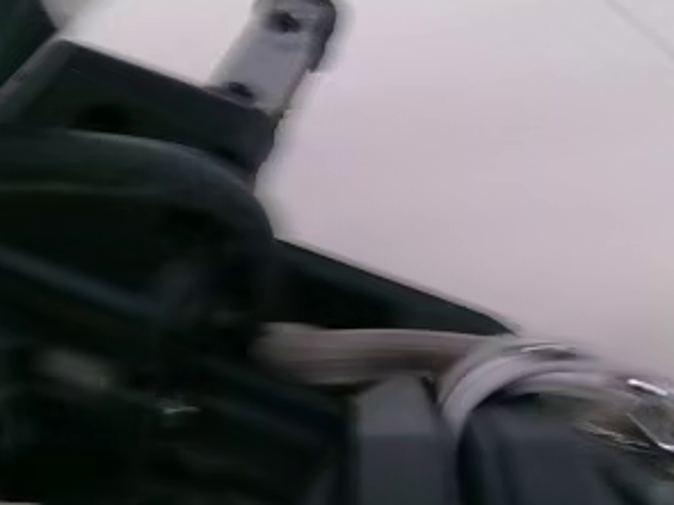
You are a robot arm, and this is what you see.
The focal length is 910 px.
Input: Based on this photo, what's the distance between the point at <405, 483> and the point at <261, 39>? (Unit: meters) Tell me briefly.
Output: My estimate is 0.105 m.
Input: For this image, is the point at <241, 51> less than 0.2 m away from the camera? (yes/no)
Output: yes
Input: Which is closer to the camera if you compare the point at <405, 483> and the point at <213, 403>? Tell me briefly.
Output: It looks like the point at <405, 483> is nearer.
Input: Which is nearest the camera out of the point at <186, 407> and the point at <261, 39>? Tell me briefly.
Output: The point at <186, 407> is nearer.
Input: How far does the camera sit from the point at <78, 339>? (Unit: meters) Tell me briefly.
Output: I'd say 0.101 m.
